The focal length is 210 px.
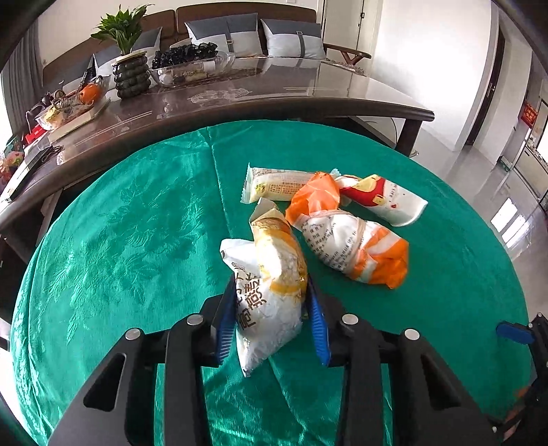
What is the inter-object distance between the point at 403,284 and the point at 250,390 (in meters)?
0.138

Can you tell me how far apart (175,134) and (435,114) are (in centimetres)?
252.2

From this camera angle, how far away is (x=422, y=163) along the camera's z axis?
1.218 m

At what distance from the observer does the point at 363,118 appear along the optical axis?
2.644ft

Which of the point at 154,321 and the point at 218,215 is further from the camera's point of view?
the point at 218,215

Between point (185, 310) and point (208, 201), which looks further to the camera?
point (208, 201)

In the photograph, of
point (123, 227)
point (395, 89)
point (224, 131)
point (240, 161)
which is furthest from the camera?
point (395, 89)

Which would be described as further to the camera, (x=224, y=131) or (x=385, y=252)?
(x=224, y=131)

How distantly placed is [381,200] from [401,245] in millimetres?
41

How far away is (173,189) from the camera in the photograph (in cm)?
20.0

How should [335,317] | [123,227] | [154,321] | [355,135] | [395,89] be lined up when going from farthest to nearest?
1. [395,89]
2. [355,135]
3. [123,227]
4. [154,321]
5. [335,317]

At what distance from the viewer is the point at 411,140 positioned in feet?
1.896

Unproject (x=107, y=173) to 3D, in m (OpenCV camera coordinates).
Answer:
(-0.231, -0.071, 0.221)

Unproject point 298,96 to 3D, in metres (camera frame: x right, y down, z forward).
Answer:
(0.044, -0.230, 0.333)

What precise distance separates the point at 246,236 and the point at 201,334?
0.336 feet

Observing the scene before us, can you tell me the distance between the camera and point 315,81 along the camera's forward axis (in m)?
0.448

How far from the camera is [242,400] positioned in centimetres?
8.9

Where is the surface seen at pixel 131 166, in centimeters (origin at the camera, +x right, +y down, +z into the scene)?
(-18.8, -7.7, 22.8)

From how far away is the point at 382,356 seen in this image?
0.062m

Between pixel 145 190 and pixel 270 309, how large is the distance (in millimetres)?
191

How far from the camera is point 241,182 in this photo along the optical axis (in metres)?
0.209

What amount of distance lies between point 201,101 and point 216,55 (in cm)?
22.5

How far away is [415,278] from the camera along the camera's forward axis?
0.483ft
